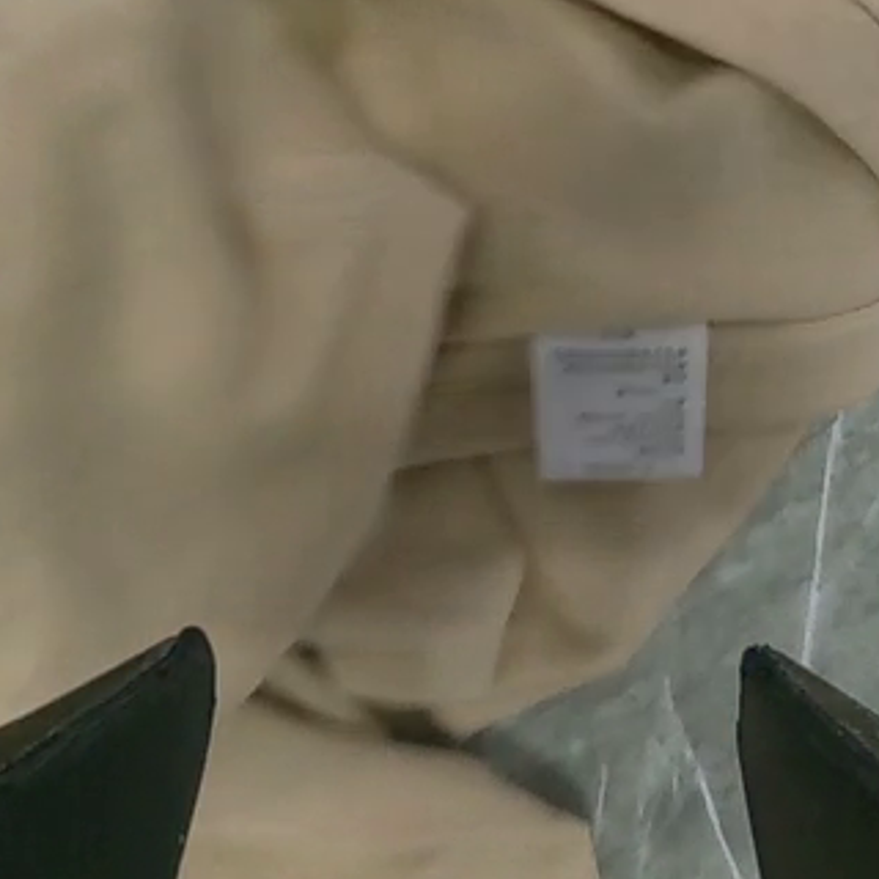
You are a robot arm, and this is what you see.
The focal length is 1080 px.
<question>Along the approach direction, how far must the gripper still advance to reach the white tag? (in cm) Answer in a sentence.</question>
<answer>The approach depth from the fingertips to the white tag is about 6.2 cm.</answer>
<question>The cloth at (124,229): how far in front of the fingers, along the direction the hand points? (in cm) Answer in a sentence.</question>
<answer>The fingertips would draw even with the cloth after a forward move of 3.8 cm.</answer>
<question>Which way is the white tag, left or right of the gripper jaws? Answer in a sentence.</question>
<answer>Relative to the gripper, the white tag is on the right.</answer>
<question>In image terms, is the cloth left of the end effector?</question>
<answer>Yes.</answer>
